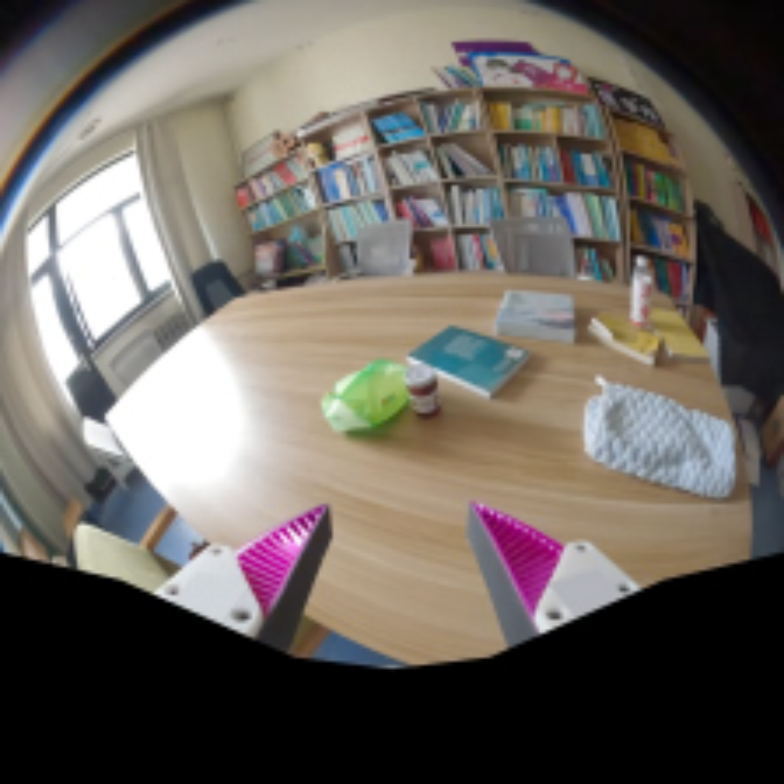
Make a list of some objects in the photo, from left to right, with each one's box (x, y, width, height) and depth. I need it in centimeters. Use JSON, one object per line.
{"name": "black chair", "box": [192, 259, 53, 56], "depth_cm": 221.7}
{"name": "wooden bookshelf", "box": [252, 88, 378, 196], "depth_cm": 141.8}
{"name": "green plastic bag", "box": [322, 360, 88, 70], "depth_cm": 57.2}
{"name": "gray chair", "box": [357, 220, 56, 56], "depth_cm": 205.7}
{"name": "small brown jar", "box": [406, 364, 35, 52], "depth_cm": 53.6}
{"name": "teal book", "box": [410, 326, 118, 73], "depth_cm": 65.5}
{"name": "gray chair", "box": [490, 217, 88, 59], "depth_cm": 129.8}
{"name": "gray book", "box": [497, 290, 77, 53], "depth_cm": 73.8}
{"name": "yellow book", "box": [588, 312, 74, 52], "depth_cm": 62.3}

